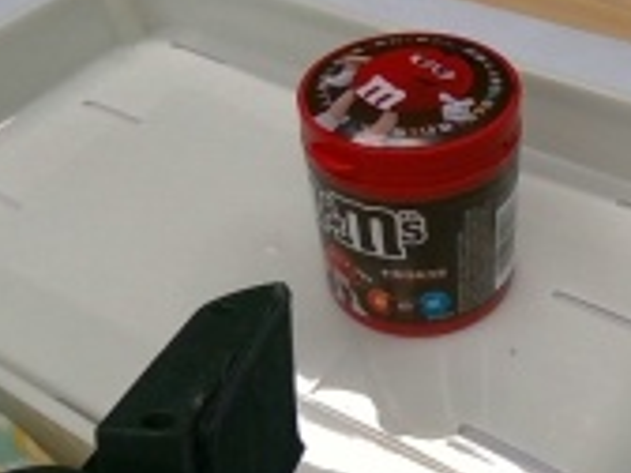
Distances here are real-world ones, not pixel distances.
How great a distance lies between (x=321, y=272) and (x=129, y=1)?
187mm

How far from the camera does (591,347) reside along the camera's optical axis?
0.248 meters

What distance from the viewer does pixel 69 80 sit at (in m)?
0.398

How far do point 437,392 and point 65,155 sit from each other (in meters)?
0.195

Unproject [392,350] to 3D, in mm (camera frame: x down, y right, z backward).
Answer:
(37, 25, -260)

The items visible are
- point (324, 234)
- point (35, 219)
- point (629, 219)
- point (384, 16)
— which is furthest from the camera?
point (384, 16)

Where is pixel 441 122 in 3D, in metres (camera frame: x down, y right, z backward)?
(-0.030, 0.034, -0.219)

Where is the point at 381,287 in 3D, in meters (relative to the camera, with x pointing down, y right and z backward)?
(0.016, 0.021, -0.248)

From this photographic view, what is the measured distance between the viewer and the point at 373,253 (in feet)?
0.787

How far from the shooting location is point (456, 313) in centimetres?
25.4

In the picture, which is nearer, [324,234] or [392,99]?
[392,99]

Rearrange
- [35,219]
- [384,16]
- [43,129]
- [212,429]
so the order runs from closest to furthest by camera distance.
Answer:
[212,429]
[35,219]
[43,129]
[384,16]

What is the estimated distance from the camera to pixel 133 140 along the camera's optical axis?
1.185 ft

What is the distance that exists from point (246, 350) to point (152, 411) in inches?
0.56

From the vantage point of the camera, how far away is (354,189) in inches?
8.92

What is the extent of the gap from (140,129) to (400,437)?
0.627ft

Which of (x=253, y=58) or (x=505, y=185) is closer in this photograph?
(x=505, y=185)

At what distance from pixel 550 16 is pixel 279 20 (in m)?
0.148

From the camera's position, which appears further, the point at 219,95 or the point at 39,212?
the point at 219,95

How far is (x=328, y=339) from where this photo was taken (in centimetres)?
26.8

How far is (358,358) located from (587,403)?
7.3cm

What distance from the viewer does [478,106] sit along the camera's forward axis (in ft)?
0.729

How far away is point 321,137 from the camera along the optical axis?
0.737ft
